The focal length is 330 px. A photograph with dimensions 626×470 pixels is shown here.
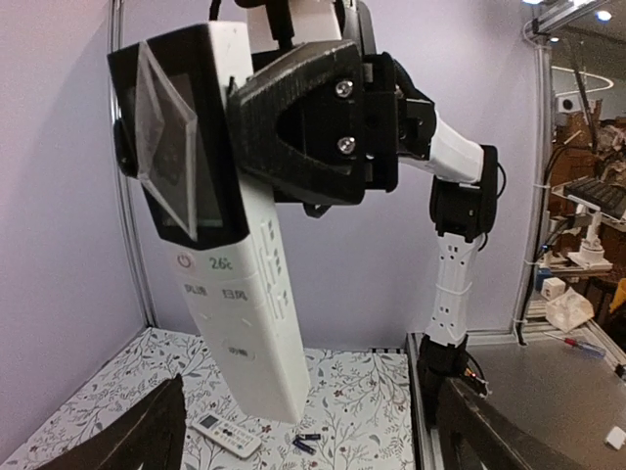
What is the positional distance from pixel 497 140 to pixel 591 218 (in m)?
0.370

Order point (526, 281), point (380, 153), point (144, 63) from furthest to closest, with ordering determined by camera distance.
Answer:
point (526, 281)
point (380, 153)
point (144, 63)

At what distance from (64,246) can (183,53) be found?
757mm

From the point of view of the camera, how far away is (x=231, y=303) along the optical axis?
0.094 m

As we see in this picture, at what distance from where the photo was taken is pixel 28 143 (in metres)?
0.493

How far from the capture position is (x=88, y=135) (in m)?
0.668

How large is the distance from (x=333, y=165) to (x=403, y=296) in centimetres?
69.5

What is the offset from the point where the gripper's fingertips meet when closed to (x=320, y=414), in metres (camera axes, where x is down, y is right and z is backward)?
(0.289, 0.018, -0.463)

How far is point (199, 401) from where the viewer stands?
1.921 feet

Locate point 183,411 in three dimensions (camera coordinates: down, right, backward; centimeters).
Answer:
(5.9, -4.2, -9.3)

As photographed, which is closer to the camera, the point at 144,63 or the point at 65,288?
the point at 144,63

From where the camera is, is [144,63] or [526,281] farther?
[526,281]

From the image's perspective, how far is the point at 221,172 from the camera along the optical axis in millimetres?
75

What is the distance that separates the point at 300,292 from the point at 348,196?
0.694m

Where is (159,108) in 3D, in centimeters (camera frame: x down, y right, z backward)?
(-2.9, -3.5, -6.9)

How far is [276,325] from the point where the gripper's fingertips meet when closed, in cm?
2.6

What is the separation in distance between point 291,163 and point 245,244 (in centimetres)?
2.6

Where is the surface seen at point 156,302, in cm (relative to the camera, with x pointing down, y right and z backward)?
(20.7, -44.7, -88.8)

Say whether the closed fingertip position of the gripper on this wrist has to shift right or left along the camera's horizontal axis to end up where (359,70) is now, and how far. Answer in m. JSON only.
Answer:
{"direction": "right", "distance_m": 0.018}

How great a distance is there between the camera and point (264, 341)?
99mm

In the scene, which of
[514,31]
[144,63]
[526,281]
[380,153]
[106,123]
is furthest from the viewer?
[106,123]

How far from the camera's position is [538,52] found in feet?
1.763

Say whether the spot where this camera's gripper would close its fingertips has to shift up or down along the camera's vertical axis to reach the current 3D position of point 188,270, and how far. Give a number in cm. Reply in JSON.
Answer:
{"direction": "up", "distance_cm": 4.0}

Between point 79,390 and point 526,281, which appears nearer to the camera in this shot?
point 79,390

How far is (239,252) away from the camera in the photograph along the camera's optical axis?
0.278 feet

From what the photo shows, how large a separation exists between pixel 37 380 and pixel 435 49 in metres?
1.086

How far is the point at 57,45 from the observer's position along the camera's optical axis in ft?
1.697
